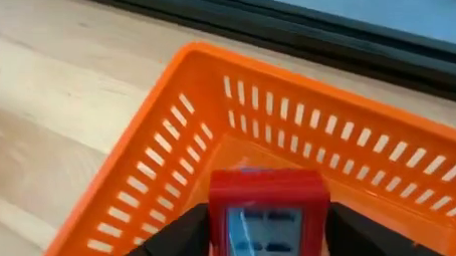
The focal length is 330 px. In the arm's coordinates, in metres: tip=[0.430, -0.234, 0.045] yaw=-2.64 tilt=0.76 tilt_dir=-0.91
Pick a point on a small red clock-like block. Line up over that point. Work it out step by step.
Small red clock-like block: pixel (267, 203)
Spot straight below the gripper: (272, 216)
Offset right in the picture ≈ 0.000 m
Offset up in the picture ≈ -0.001 m
Picture right, in the arm's axes = (cos(yaw), sin(yaw)) = (cos(-2.64), sin(-2.64)) = (-0.877, -0.481)
Picture up, in the arm's axes = (-sin(yaw), cos(yaw)) = (0.481, -0.877)
Move = offset right × picture right + offset up × picture up = 0.000 × (-0.877, -0.481) + (-0.001) × (0.481, -0.877) = (0.000, 0.001) m
Goal = tip + move = (0.430, -0.234) + (0.000, 0.001) = (0.430, -0.233) m
Distance to move = √(0.000² + 0.001²) = 0.001 m
Lined up to begin with (within 0.02 m)? 0.001 < 0.02, so yes
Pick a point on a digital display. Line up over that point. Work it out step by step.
Digital display: pixel (263, 229)
Spot straight below the gripper: (272, 216)
Offset right in the picture ≈ -0.002 m
Offset up in the picture ≈ -0.007 m
Picture right, in the arm's axes = (cos(yaw), sin(yaw)) = (cos(-2.64), sin(-2.64)) = (-0.877, -0.481)
Picture up, in the arm's axes = (-sin(yaw), cos(yaw)) = (0.481, -0.877)
Move = offset right × picture right + offset up × picture up = -0.002 × (-0.877, -0.481) + (-0.007) × (0.481, -0.877) = (-0.002, 0.007) m
Goal = tip + move = (0.430, -0.234) + (-0.002, 0.007) = (0.428, -0.227) m
Distance to move = √((-0.002)² + 0.007²) = 0.007 m
Lined up to begin with (within 0.02 m)? 0.007 < 0.02, so yes
